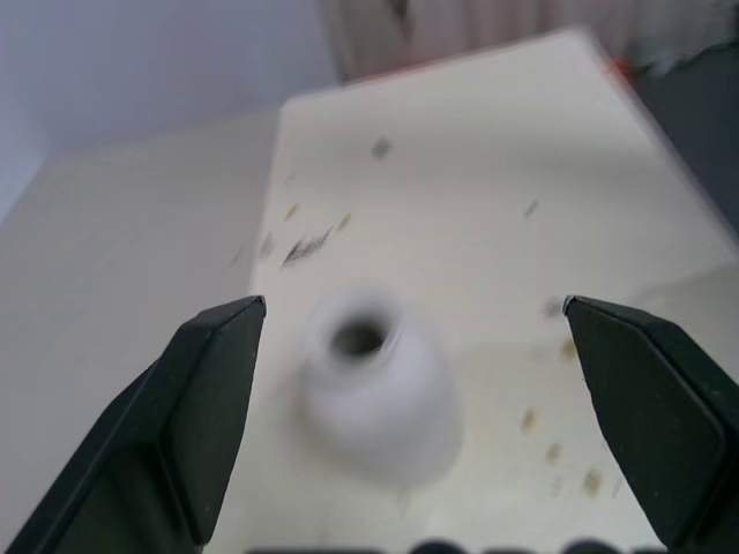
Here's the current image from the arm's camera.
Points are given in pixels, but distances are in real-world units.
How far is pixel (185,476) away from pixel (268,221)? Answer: 42.4cm
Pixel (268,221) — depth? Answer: 47.0cm
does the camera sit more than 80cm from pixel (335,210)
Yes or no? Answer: no
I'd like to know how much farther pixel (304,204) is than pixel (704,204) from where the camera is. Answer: 12.0cm
